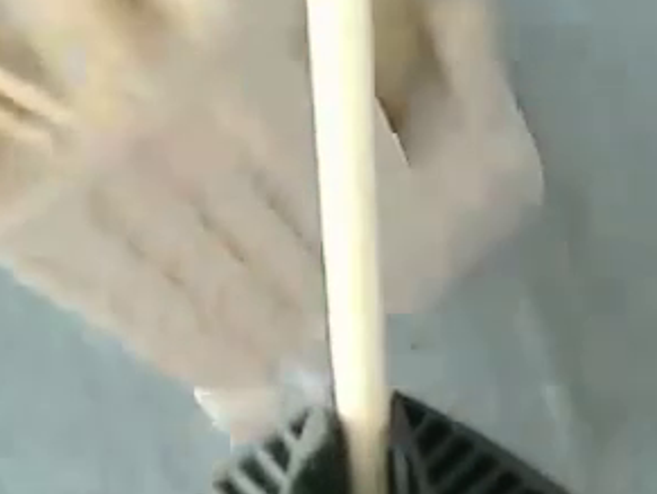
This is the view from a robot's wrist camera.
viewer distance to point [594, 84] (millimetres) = 313
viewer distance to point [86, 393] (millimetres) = 365
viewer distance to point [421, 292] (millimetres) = 312
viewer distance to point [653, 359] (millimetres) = 282
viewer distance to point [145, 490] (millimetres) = 343
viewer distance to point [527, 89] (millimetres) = 319
